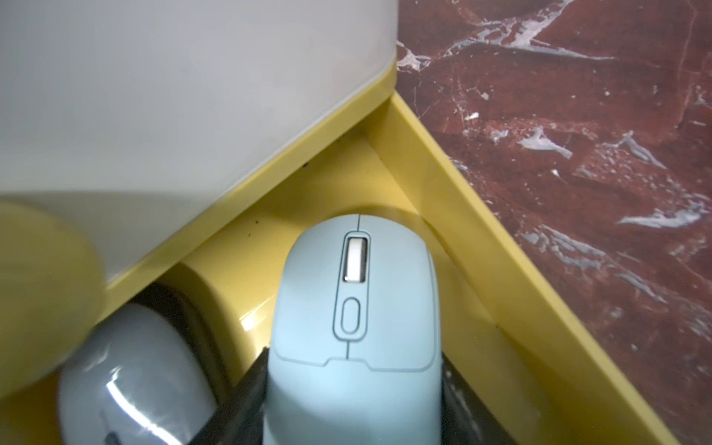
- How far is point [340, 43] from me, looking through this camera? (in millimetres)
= 64
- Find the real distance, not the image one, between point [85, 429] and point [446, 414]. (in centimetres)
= 13.5
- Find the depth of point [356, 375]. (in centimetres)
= 7.4
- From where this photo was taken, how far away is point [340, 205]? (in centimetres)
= 14.2
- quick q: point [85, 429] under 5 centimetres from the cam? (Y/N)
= N
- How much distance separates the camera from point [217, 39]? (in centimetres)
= 5.0
